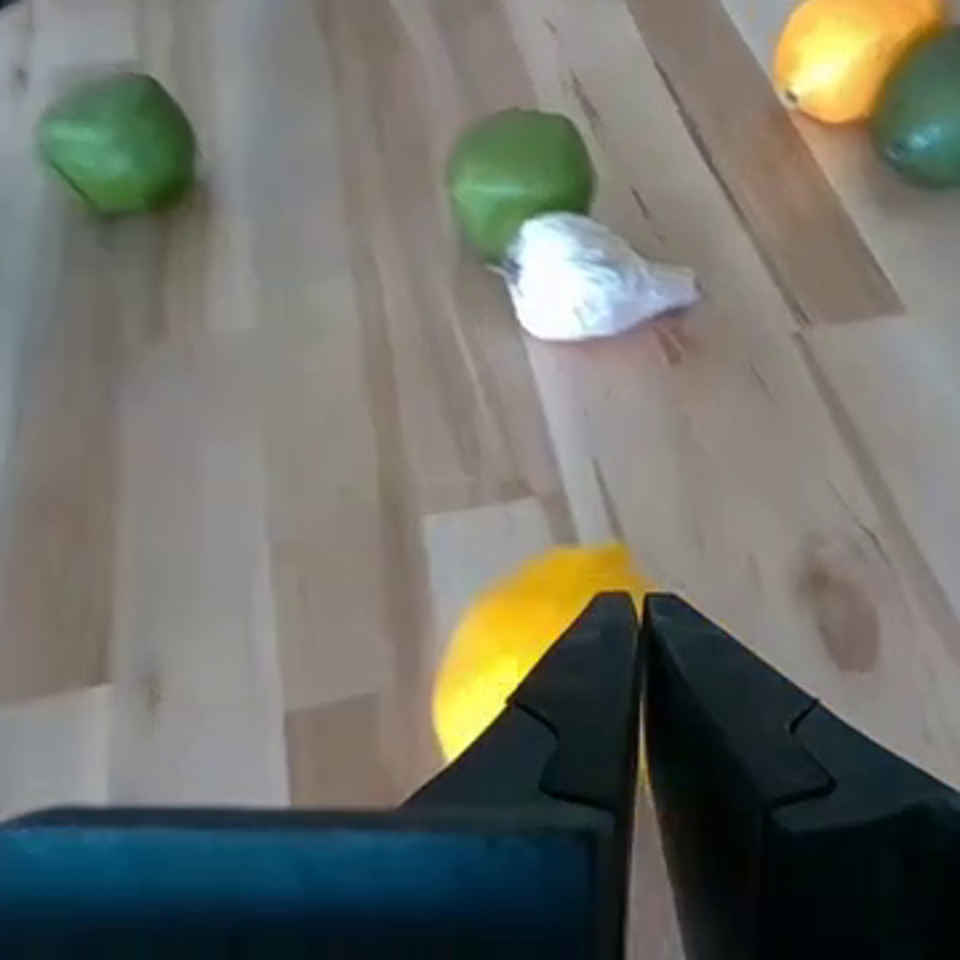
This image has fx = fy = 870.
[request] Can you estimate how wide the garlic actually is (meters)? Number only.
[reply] 0.034
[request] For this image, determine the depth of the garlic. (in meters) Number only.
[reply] 0.265
